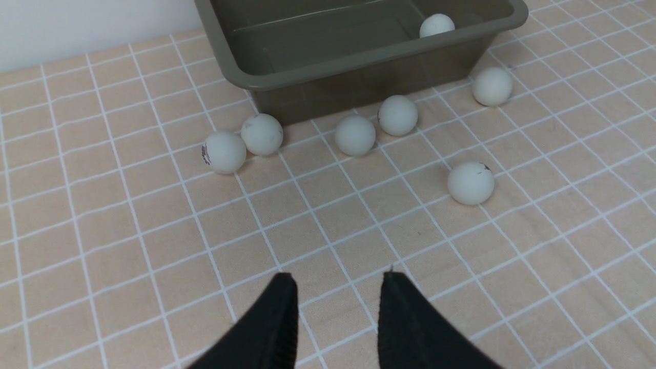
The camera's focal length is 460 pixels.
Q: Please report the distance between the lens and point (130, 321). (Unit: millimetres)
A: Approximately 357 millimetres.
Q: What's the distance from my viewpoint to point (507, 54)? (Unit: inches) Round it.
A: Approximately 22 inches.
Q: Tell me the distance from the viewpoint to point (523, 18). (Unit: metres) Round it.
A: Approximately 0.45 metres.
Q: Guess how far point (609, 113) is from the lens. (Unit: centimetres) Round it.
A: Approximately 50 centimetres.
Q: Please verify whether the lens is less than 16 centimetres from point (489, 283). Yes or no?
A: No.
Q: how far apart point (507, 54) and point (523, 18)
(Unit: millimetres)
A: Approximately 113 millimetres.
